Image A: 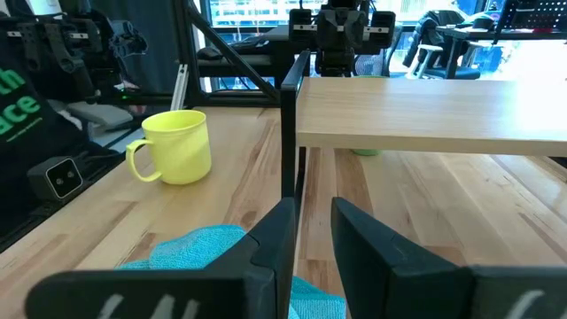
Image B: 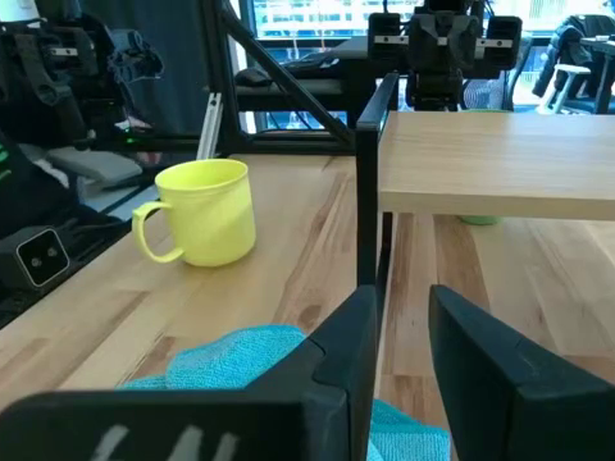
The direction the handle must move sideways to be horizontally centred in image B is right.
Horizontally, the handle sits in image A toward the left.
